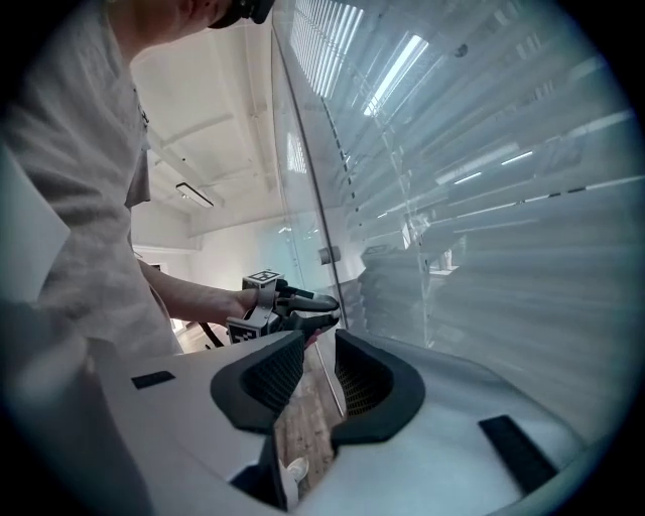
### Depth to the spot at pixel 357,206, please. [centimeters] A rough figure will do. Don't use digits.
Twenty centimetres

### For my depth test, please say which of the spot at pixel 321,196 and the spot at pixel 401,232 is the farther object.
The spot at pixel 321,196

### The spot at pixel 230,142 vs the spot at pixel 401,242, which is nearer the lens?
The spot at pixel 401,242

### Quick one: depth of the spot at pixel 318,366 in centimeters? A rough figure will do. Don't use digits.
One hundred fifty-six centimetres

